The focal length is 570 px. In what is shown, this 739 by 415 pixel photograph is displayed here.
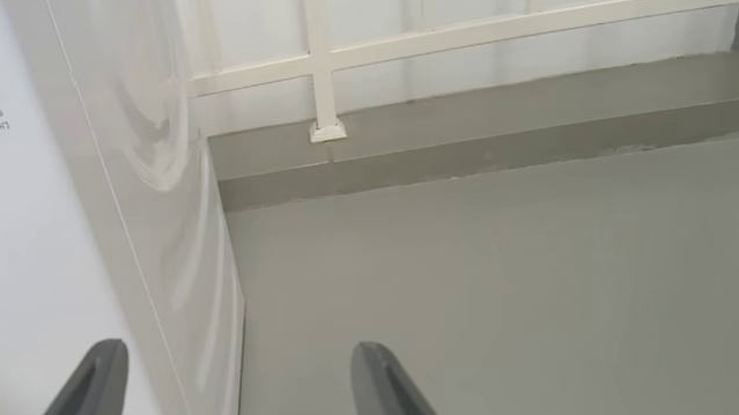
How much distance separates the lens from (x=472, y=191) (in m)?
1.058

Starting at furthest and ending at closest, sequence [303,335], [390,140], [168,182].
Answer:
[390,140] → [303,335] → [168,182]

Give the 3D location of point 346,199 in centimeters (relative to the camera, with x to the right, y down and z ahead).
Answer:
(-4.7, -1.5, 107.0)

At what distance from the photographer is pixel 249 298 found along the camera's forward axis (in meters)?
0.828

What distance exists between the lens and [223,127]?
1.100m

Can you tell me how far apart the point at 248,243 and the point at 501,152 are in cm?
47.6

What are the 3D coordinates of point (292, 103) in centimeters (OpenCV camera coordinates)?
(-15.2, -20.0, 110.6)

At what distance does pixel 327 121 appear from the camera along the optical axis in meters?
1.079

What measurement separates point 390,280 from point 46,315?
597mm

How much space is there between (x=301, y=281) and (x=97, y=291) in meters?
0.575

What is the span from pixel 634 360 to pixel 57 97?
2.126 ft

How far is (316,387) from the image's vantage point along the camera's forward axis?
2.189 ft

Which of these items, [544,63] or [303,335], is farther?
[544,63]

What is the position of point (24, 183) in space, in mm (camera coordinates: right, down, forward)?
(-173, -15, 257)

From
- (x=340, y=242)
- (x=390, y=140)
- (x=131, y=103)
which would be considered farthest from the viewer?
(x=390, y=140)

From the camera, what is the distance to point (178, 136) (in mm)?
509

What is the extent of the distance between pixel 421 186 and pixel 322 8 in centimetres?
35.4

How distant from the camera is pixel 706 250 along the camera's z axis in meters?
0.855

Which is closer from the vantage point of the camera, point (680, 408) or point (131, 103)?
point (131, 103)

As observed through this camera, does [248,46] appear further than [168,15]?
Yes

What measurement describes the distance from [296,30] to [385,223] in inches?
15.00

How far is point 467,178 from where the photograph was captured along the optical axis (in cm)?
110.0

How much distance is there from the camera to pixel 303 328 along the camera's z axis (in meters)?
0.766
